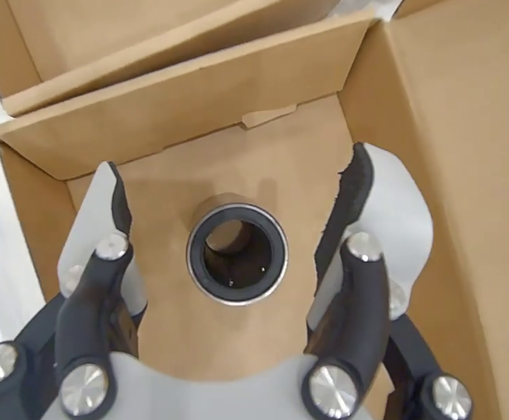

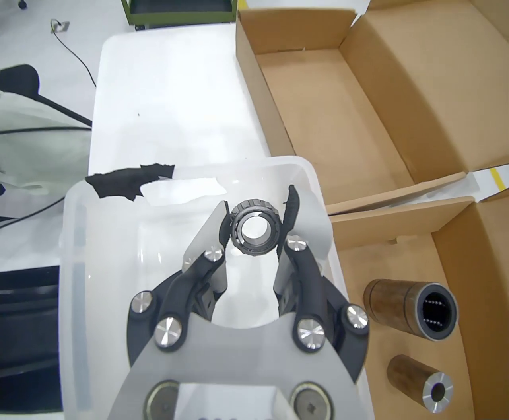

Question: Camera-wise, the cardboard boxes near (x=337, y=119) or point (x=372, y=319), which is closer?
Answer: point (x=372, y=319)

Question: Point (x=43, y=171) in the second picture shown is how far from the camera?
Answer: 33.8 centimeters

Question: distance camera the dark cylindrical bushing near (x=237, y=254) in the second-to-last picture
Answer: 22.7 centimeters

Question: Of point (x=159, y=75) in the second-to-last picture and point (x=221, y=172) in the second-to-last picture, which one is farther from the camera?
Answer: point (x=221, y=172) in the second-to-last picture

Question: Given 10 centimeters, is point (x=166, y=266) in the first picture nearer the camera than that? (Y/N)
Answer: N

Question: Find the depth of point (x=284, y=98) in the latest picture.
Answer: 29.8 centimeters

